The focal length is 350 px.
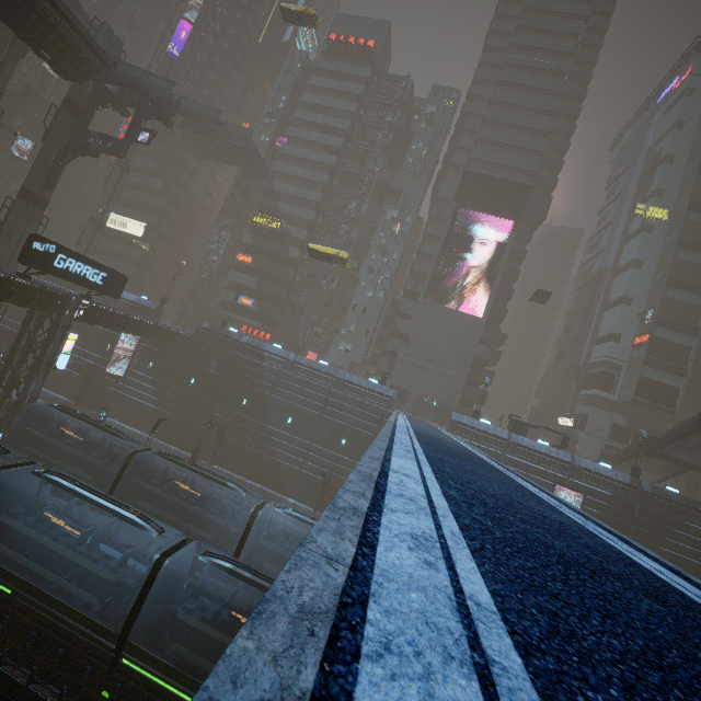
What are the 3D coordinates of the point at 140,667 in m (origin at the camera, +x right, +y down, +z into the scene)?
(-7.17, 10.84, 11.98)

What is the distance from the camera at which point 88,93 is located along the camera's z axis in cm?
3266

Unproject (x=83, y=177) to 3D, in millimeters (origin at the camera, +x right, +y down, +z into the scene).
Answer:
(-53789, -34792, 70688)

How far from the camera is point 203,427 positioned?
38.2 metres

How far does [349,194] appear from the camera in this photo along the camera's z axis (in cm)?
5541

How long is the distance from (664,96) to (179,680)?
98005 mm

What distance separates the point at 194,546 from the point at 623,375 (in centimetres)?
5919

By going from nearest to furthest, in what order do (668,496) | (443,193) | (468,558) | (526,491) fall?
(468,558) < (526,491) < (668,496) < (443,193)

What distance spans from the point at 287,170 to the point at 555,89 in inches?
1502

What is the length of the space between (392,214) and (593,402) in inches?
1591

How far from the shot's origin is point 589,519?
24.0ft

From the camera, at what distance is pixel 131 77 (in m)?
30.5

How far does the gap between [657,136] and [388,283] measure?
54.9 meters

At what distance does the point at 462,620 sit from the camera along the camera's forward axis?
171 cm

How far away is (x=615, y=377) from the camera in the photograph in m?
51.8

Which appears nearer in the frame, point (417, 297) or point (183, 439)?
point (183, 439)

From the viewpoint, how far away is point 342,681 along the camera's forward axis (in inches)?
44.8

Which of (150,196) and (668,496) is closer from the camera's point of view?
(668,496)

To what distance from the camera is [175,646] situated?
476 inches

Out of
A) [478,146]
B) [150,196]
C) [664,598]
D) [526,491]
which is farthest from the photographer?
[150,196]

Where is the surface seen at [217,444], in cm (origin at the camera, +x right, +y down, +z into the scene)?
(-1404, 988, 3697)

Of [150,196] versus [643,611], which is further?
[150,196]

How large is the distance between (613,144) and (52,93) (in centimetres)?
11429
